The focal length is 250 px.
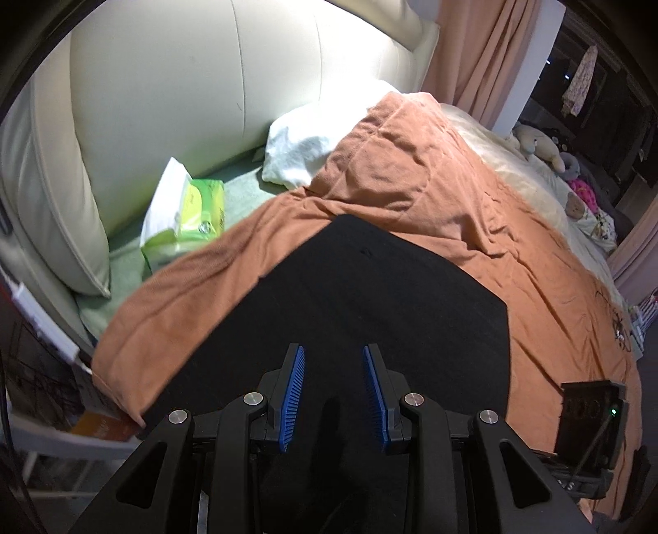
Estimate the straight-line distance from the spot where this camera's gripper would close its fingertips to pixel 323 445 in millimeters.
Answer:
63

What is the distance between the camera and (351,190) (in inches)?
14.21

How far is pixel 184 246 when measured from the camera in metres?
0.23

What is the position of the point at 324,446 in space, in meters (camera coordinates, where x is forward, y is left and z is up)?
(0.133, 0.004, -0.099)

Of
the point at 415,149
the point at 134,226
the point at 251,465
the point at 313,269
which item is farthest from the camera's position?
the point at 415,149

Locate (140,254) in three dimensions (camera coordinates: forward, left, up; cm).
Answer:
(26.0, 24.6, 4.0)

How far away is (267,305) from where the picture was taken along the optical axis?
0.18 m

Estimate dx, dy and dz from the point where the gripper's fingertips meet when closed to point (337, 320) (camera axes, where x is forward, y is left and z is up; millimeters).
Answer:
(57, -6, 9)

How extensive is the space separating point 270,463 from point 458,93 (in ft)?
5.23

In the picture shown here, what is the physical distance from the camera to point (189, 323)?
0.703 ft

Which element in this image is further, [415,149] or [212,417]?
[415,149]

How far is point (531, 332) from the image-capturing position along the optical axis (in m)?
0.35

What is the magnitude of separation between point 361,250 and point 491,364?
6.63 inches

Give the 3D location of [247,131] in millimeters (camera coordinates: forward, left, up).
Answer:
(341, 134, 249)

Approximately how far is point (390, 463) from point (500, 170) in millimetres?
1035

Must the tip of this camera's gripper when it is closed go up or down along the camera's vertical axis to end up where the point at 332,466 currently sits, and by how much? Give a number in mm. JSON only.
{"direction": "down", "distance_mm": 75}

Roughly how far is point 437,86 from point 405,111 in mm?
1123

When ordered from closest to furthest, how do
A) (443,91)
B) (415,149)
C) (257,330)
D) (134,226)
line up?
(257,330) < (134,226) < (415,149) < (443,91)

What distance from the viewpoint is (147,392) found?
16.6 centimetres

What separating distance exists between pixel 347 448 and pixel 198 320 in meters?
0.18

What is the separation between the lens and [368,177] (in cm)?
34.8

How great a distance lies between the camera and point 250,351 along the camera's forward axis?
158mm

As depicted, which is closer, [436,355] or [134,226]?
[436,355]

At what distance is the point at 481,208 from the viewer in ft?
1.41

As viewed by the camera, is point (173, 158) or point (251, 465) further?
point (173, 158)

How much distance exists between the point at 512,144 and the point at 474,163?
845 millimetres

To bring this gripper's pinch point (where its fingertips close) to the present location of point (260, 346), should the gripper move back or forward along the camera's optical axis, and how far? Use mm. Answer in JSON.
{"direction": "forward", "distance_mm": 31}
